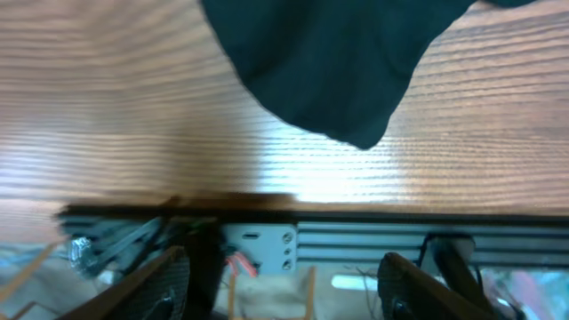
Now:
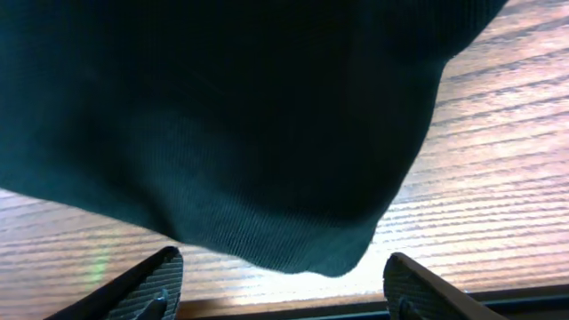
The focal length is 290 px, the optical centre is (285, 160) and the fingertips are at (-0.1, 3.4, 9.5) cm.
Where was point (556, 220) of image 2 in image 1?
[472, 160]
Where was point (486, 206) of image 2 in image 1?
[437, 145]
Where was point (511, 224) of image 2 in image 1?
[450, 159]
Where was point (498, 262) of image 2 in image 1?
[447, 188]
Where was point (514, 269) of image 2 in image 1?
[457, 196]
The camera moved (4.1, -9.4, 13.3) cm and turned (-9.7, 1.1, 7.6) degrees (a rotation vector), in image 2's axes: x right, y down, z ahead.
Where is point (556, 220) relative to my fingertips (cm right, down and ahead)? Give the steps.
Match in image 1: (472, 160)
Lens distortion: small
Without the rotation = (472, 160) rotated by (9.7, -1.1, -7.6) degrees = (463, 86)
Disparity in y = 86 - 220 = -134 px
Pixels from centre = 86 - 160 = -74 px
Depth = (focal length * move down - pixels from centre * move ahead) / disparity = (290 * (-9.4) - (-74) * 13.3) / (-134) = (-2726 - (-984.2)) / (-134) = -1741.8 / (-134) = 13.0 cm
Right of the camera: about 12.3 cm
Down from the camera: about 2.7 cm
Offset = (right, down, depth) - fingertips = (12.3, 2.7, 13.0) - (-0.1, 3.4, 9.5) = (12.4, -0.7, 3.5) cm
Is that point where the fingertips would close? no
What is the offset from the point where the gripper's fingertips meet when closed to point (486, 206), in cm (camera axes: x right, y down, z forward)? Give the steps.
Match in image 1: (437, 145)
Lens distortion: small
Without the rotation = (437, 145) rotated by (9.7, -1.1, -7.6) degrees = (428, 75)
Disparity in y = 75 - 206 = -131 px
Pixels from centre = 75 - 160 = -85 px
Depth = (focal length * move down - pixels from centre * move ahead) / disparity = (290 * (-9.4) - (-85) * 13.3) / (-131) = (-2726 - (-1130.5)) / (-131) = -1595.5 / (-131) = 12.2 cm
Right of the camera: about 8.6 cm
Down from the camera: about 2.0 cm
Offset = (right, down, depth) - fingertips = (8.6, 2.0, 12.2) - (-0.1, 3.4, 9.5) = (8.7, -1.4, 2.7) cm
Is that point where the fingertips would close? no
